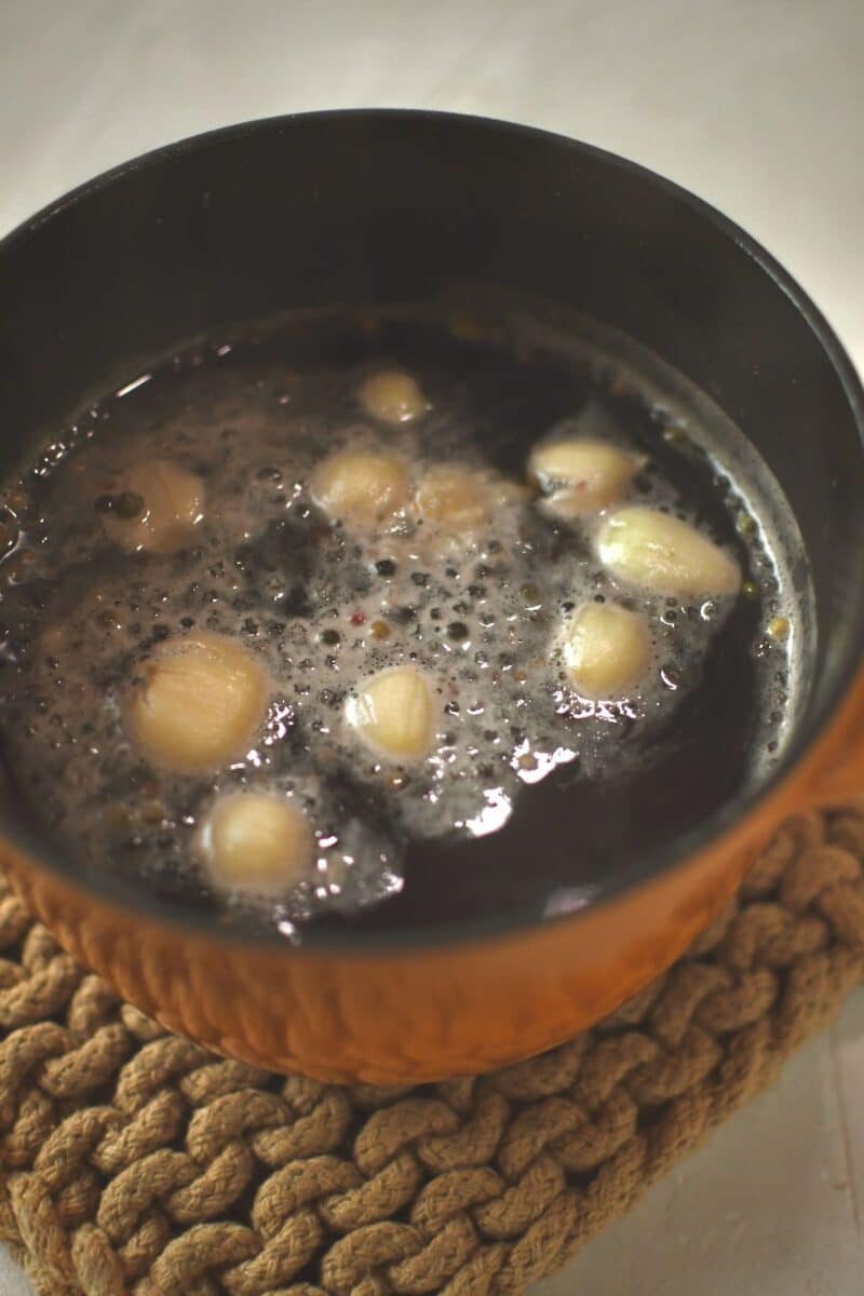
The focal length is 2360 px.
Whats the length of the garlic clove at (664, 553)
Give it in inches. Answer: 1.1 inches
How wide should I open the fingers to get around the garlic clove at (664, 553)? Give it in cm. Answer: 1.5 centimetres
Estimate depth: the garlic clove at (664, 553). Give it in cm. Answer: 45.4 centimetres
